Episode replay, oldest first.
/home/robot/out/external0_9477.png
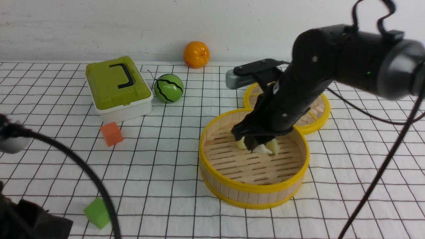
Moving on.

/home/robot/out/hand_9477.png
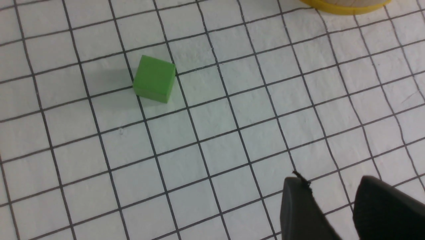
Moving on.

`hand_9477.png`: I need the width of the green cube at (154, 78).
0.039 m wide.
